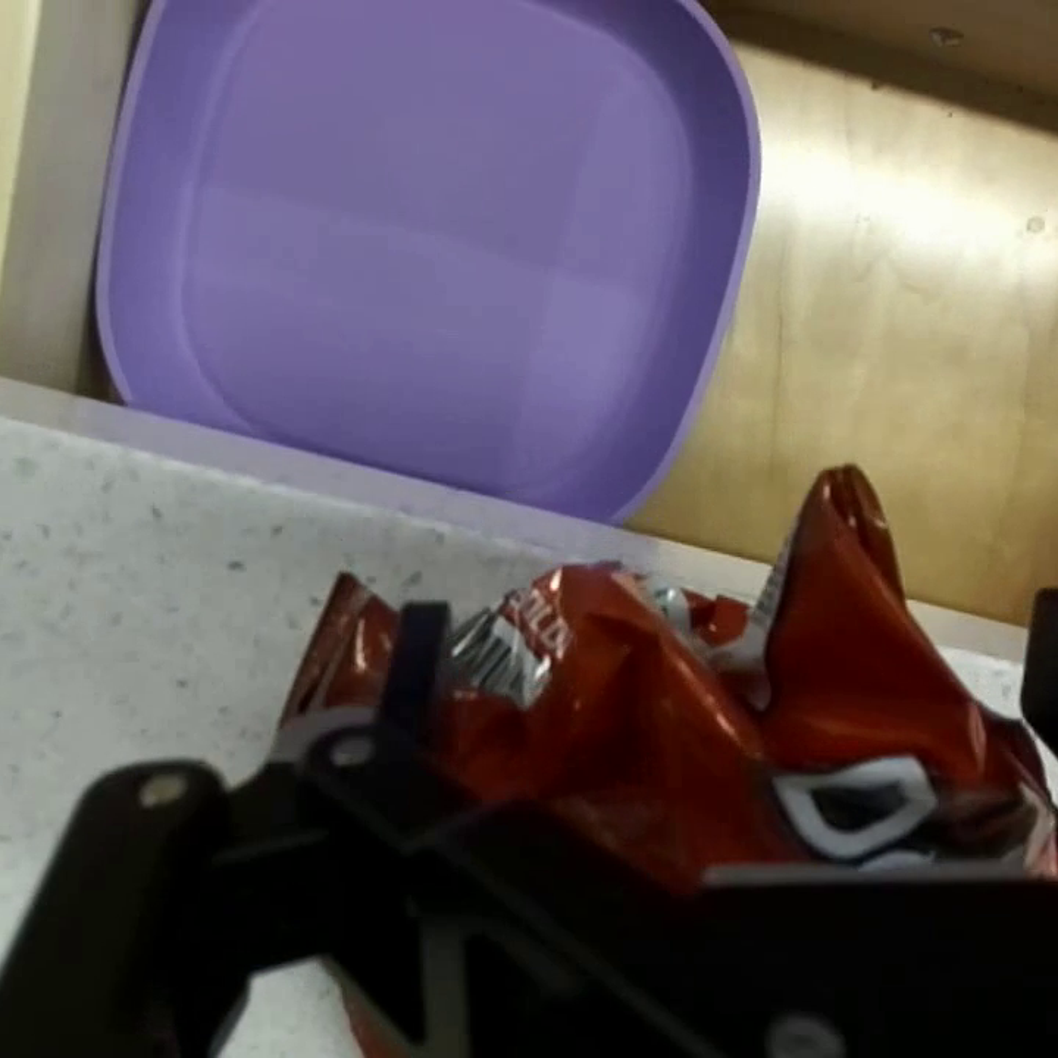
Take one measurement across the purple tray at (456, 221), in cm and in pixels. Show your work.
Actual span ~ 18.5 cm
Edges: (114, 140), (737, 282)
Span in pixels = sqrt((737 - 114)**2 + (282 - 140)**2) = 639 px
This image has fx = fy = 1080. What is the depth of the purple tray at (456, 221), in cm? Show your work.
Depth = focal length * actual span / span in pixels = 1080 * 18.5 / 639 = 31.3 cm
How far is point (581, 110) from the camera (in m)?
0.331
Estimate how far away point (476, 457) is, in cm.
35.1
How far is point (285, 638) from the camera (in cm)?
21.0
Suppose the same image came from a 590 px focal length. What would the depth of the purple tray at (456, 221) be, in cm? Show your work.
Depth = focal length * actual span / span in pixels = 590 * 18.5 / 639 = 17.1 cm
